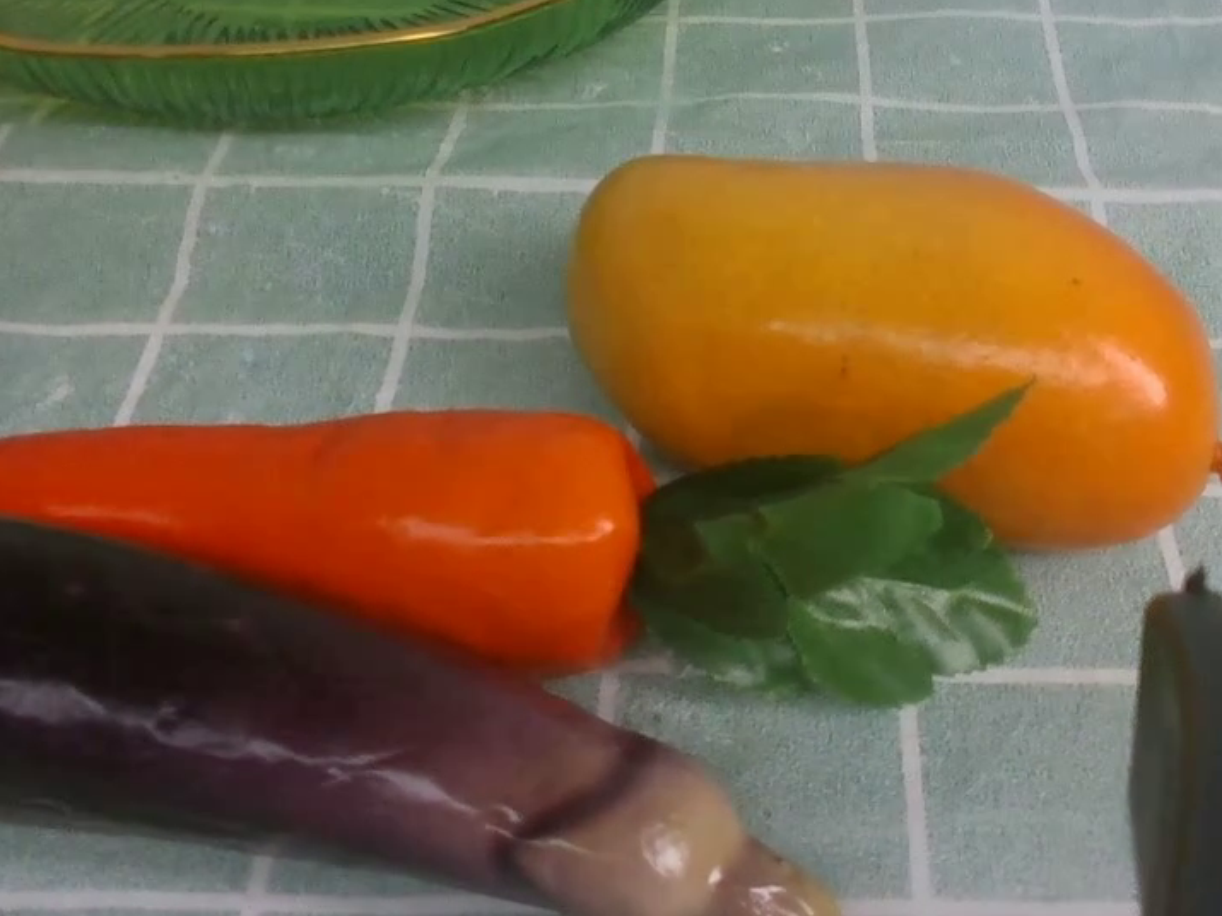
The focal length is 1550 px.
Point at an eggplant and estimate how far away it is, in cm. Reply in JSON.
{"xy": [36, 674], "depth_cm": 21.0}
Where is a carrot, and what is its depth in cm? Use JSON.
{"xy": [438, 520], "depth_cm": 23.5}
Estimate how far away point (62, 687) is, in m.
0.21
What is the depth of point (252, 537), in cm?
23.8
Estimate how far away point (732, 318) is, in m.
0.25
